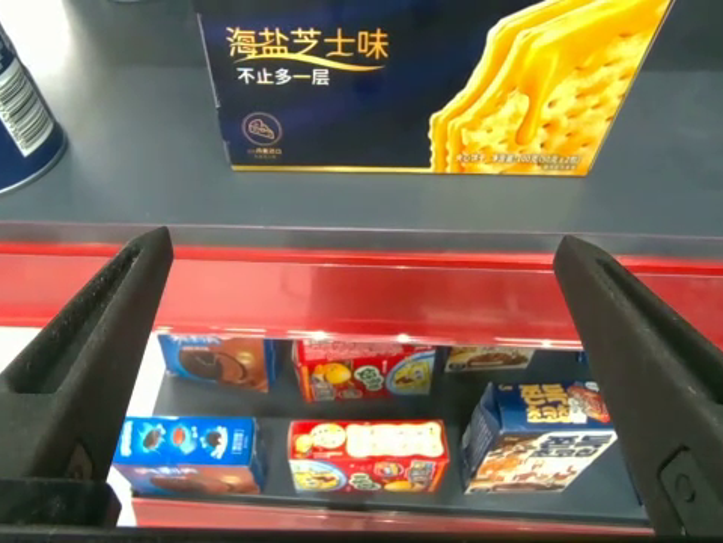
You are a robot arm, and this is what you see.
Query: If you stretched a string from pixel x=529, y=133 straight to pixel x=386, y=293, how long would it be in cm? Round it. Say it as you would aloud.
Result: eight centimetres
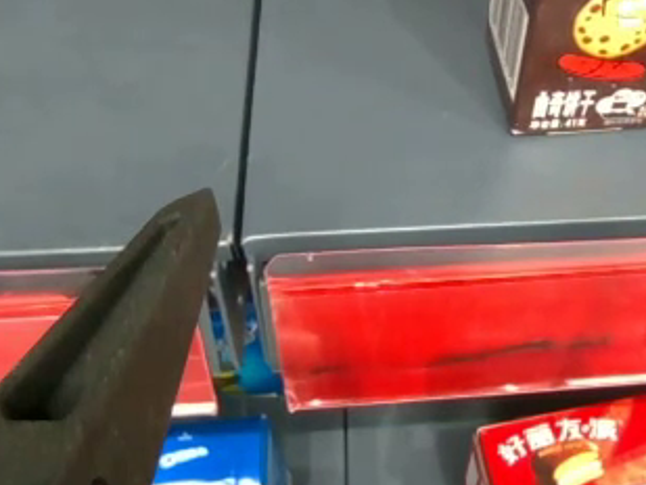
Query: If you stretched a string from pixel x=412, y=170 straight to pixel x=310, y=444, how long would it be in cm? Round it. Say it as you would aloud.
Result: forty centimetres
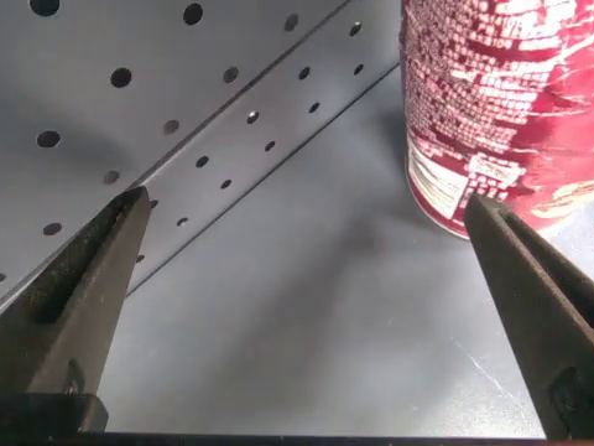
Query: If you stretched a string from pixel x=271, y=98 straight to pixel x=352, y=411, how long would it be in cm? Round it. Say it as you would aloud.
Result: twelve centimetres
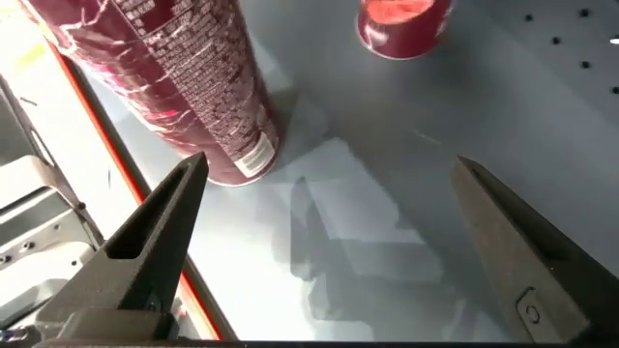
Query: If you stretched a string from pixel x=221, y=69 straight to pixel x=344, y=249, how long would it be in cm? Round it. Say it as you would aloud.
Result: fourteen centimetres
